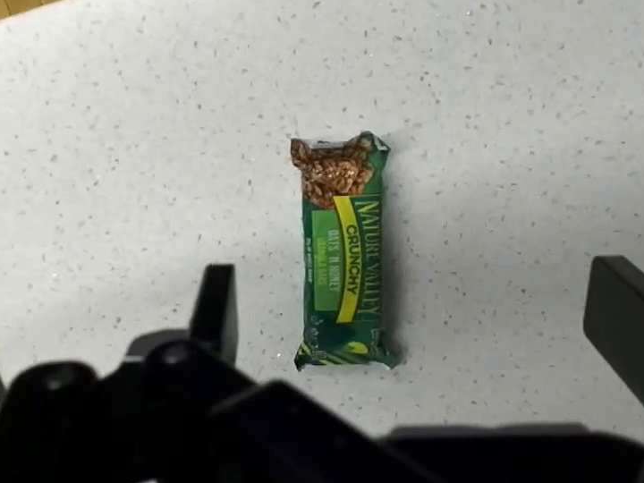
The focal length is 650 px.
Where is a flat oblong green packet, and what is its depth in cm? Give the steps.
Pixel: (343, 256)
Edges: (338, 142), (345, 364)
Size in pixels = sqrt((345 - 338)**2 + (364 - 142)**2) = 222 px
Actual size ~ 11.6 cm
Distance from the camera = focal length * actual size / size in pixels = 650 * 11.6 / 222 = 34.0 cm
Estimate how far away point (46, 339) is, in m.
0.358
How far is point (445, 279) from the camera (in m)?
0.355
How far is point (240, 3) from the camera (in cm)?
32.7
